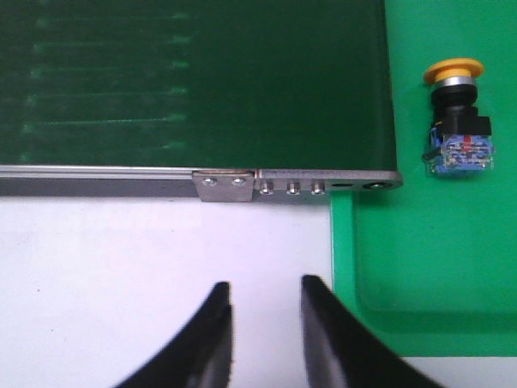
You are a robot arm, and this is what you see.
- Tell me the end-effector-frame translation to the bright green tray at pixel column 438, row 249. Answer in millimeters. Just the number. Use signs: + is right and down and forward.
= +115, +65, +162
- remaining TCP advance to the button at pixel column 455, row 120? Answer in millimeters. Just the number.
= 184
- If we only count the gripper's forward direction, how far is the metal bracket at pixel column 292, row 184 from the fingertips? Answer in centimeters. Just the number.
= 12.1
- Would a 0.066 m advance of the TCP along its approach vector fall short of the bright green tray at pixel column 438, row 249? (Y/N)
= Y
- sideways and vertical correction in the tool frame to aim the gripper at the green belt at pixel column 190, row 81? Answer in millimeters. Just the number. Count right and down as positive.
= -44, -48
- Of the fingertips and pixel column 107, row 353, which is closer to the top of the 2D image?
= the fingertips
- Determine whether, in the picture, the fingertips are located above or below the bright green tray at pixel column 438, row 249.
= below
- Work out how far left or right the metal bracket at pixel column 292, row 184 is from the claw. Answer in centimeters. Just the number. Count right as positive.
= +1.2
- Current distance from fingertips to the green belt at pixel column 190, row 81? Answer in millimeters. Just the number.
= 154
